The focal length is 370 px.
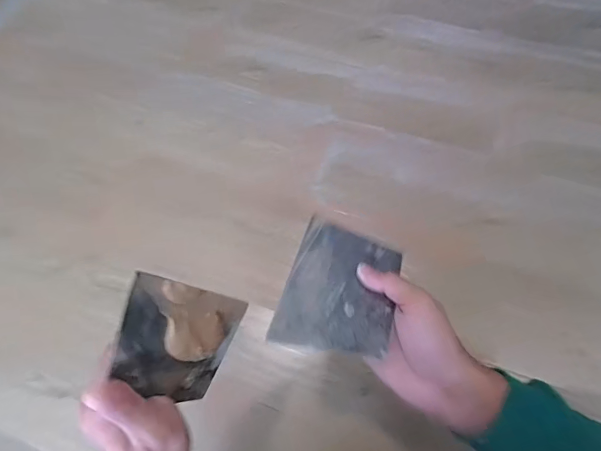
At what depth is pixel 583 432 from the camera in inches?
11.69

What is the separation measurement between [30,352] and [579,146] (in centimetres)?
116.9

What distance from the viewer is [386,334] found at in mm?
318

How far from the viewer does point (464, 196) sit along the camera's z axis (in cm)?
85.0

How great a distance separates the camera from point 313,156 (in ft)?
2.90

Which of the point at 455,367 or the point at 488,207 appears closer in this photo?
the point at 455,367

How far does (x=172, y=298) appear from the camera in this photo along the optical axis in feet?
0.90

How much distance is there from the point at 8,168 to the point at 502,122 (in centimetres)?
115.4

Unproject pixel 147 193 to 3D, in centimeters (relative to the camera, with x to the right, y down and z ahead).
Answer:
(-36.9, -7.7, 89.7)

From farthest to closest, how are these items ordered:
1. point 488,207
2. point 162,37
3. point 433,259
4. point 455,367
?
point 162,37
point 488,207
point 433,259
point 455,367

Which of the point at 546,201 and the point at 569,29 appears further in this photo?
the point at 569,29

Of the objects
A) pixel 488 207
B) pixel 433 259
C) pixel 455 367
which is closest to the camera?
pixel 455 367

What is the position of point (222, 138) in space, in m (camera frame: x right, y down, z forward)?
(-0.196, -0.218, 0.933)

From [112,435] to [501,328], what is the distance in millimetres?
676

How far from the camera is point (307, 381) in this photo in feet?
2.19

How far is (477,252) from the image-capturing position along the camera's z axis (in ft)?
2.33

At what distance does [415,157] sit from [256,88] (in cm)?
43.7

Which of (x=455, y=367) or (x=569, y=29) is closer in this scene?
(x=455, y=367)

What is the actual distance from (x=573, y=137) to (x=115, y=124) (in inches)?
40.22

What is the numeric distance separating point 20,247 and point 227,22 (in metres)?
0.71

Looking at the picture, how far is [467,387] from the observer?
28.6cm

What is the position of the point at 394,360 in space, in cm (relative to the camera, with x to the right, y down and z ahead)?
(7.9, 11.5, 31.5)

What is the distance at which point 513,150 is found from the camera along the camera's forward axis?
2.696 feet
